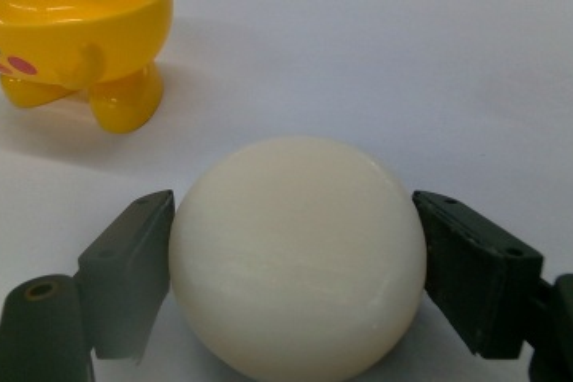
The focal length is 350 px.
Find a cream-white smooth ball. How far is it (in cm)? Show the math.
Pixel: (298, 255)
Opposite edges: (171, 259), (424, 259)
Apparent size = 424 - 171 = 253 px
Actual size ~ 5.5 cm
Depth = focal length * actual size / apparent size = 350 * 5.5 / 253 = 7.6 cm
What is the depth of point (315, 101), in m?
0.165
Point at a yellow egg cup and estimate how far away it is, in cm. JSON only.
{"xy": [64, 46], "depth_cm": 12.1}
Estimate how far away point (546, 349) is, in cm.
6.2
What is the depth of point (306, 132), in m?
0.154
